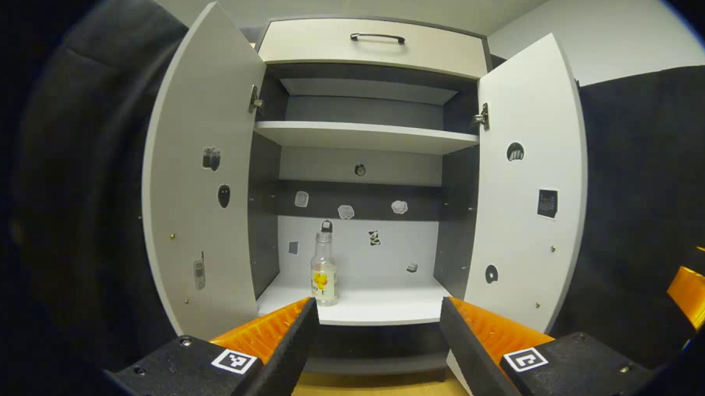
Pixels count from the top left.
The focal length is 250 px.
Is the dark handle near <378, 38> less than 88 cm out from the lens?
Yes.
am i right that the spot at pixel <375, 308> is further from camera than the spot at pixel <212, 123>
Yes.
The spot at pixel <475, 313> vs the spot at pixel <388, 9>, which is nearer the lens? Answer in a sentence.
Pretty sure it's the spot at pixel <475, 313>.
